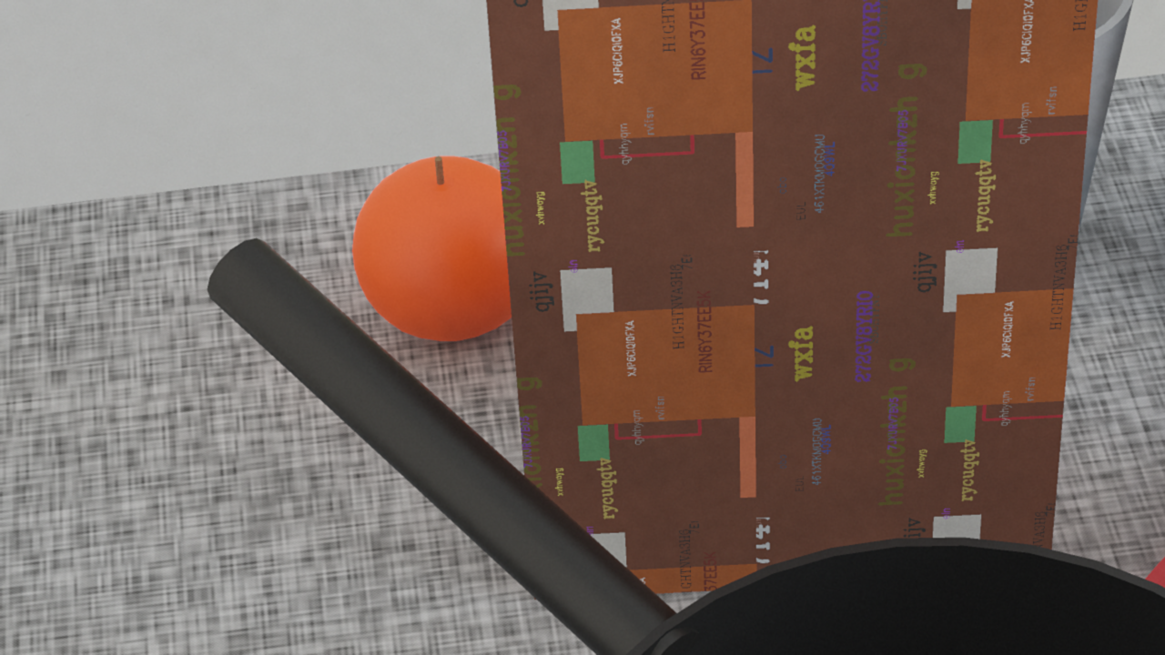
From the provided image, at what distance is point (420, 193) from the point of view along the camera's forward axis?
40.39 inches

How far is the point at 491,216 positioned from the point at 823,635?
23.6 centimetres

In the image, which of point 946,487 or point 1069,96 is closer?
point 1069,96

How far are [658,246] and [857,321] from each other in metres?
0.064

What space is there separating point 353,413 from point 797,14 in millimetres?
160

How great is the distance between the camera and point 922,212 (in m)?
0.867

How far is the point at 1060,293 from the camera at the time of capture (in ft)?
2.917

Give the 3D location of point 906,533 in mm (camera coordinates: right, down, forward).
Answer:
(97, 62, 954)

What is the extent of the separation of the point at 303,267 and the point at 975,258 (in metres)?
0.292

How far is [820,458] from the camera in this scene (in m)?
0.931

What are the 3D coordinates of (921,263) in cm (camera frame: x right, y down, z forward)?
(9.4, -1.8, 88.0)

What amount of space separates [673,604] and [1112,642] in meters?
0.177

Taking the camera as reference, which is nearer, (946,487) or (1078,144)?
(1078,144)

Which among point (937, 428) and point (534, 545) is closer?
point (534, 545)

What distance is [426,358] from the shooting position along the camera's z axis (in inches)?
41.40

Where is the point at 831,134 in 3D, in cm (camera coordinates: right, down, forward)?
(6.6, -5.2, 84.7)

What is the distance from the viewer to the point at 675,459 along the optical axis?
930 millimetres

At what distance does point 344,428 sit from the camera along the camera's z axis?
102.9cm

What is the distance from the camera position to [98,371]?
1.054 meters

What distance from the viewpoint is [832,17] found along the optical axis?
2.692 ft

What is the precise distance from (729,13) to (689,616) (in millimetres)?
155
